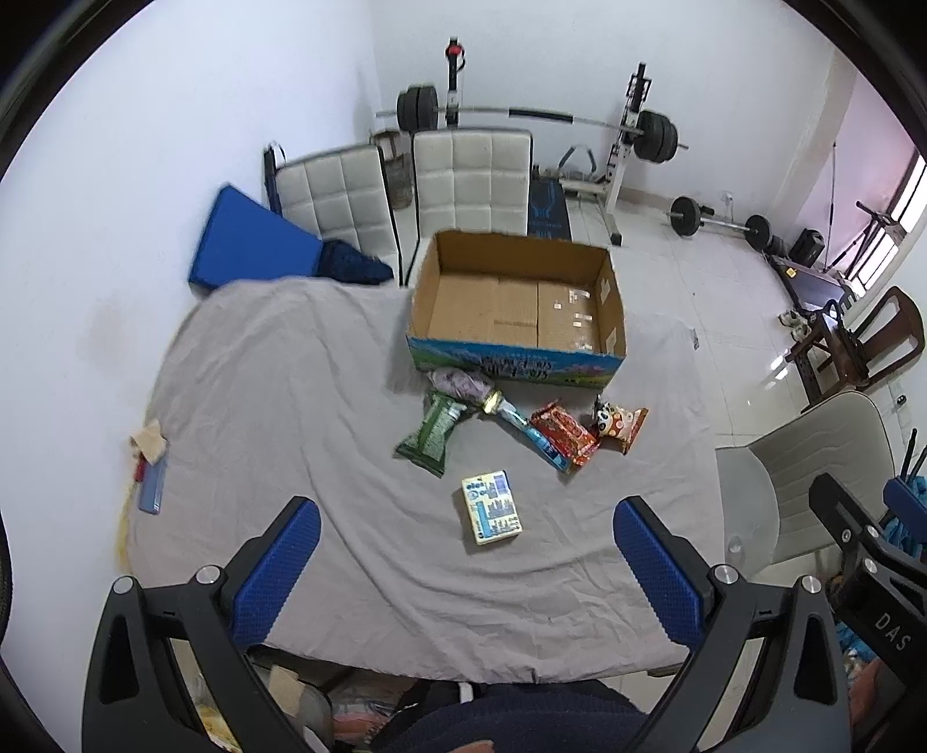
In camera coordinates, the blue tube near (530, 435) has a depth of 51.1 centimetres.
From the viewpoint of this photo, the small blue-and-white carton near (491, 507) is 43.9 centimetres away.
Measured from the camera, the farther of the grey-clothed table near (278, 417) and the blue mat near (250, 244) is the blue mat.
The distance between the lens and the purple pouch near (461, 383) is 52.6 centimetres.
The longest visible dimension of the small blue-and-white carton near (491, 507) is 8.9 centimetres.
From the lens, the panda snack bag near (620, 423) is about 49.0 centimetres away.
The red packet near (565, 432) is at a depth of 48.5 centimetres.
